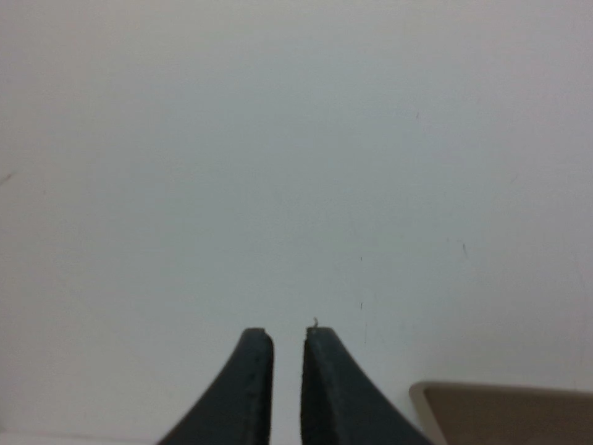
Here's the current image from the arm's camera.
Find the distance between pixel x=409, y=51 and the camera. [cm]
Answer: 54.6 cm.
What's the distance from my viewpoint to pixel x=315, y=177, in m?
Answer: 0.570 m.
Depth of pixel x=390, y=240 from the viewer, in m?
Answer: 0.584 m.
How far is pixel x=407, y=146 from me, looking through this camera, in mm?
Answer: 566 mm.
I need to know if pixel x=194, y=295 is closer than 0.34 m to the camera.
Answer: No.
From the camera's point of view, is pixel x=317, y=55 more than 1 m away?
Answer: No.
